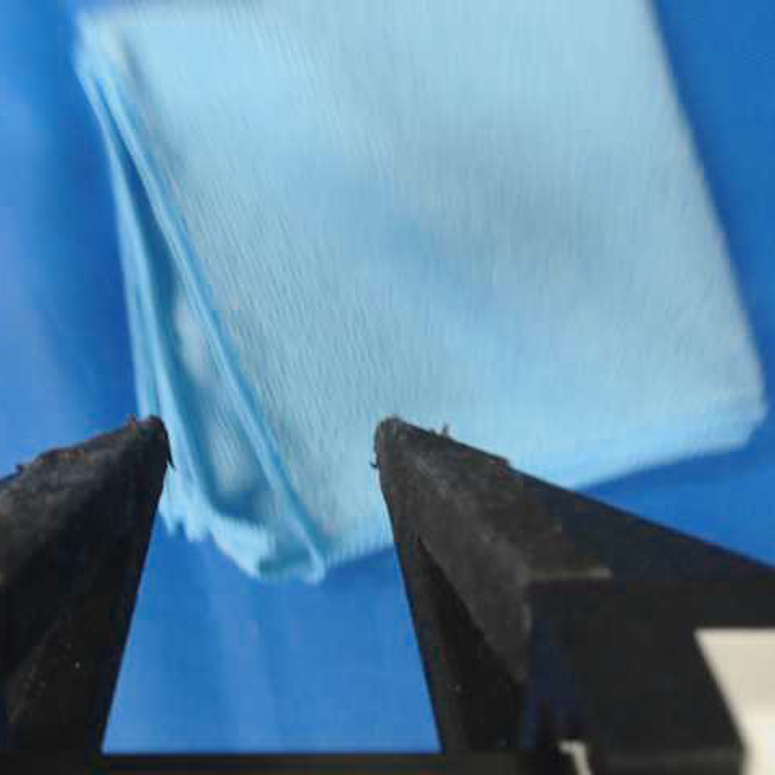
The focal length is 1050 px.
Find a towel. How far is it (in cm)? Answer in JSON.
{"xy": [422, 210], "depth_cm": 26.6}
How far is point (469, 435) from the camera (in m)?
0.261
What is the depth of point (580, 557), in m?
0.092
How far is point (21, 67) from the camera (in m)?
0.301
